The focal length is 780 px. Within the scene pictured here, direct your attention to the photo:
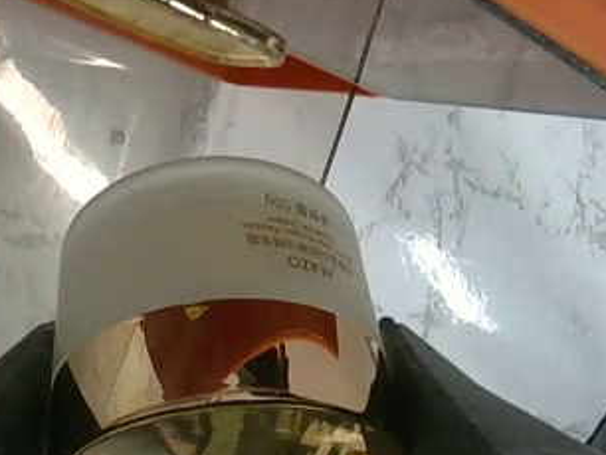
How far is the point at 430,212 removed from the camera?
0.321 m

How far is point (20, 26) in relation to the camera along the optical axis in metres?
0.209

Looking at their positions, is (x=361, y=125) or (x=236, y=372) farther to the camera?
(x=361, y=125)

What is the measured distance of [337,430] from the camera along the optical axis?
0.107 m

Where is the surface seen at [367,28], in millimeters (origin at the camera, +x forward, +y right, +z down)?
(136, 11, -34)

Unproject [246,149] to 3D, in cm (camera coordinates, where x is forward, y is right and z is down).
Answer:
(26.2, -1.9, -2.6)

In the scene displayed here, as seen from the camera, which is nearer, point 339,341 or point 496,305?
point 339,341

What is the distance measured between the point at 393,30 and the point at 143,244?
54 millimetres

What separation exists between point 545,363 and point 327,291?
300 mm

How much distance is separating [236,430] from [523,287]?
0.286 metres

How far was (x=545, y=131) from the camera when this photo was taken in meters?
0.355

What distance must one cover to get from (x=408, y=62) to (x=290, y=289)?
5.8 cm

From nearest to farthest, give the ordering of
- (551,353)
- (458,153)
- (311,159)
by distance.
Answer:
(311,159), (458,153), (551,353)

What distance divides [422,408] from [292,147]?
0.173m

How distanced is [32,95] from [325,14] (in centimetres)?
11.3

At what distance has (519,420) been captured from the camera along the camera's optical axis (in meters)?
0.099

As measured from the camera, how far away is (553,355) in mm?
393

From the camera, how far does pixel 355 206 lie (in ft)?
0.971

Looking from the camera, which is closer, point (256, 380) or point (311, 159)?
point (256, 380)

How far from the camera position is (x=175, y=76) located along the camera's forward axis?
24.0cm

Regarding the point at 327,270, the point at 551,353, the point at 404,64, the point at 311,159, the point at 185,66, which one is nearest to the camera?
the point at 327,270

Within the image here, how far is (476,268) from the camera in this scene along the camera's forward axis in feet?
1.131

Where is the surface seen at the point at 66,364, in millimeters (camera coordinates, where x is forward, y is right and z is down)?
(113, -35, 21)
